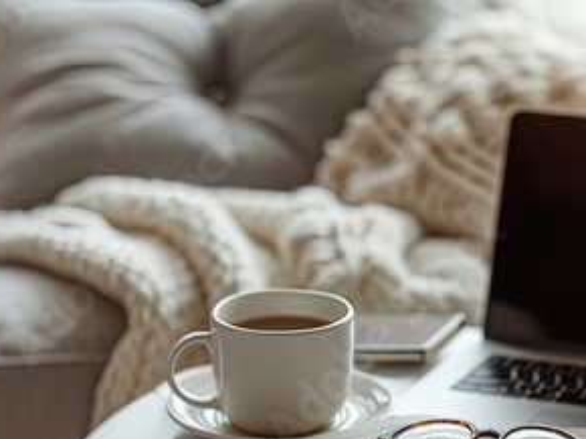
Say the depth of the white saucer @ (225, 431). Reply in plain English.
The depth is 1.44 m.
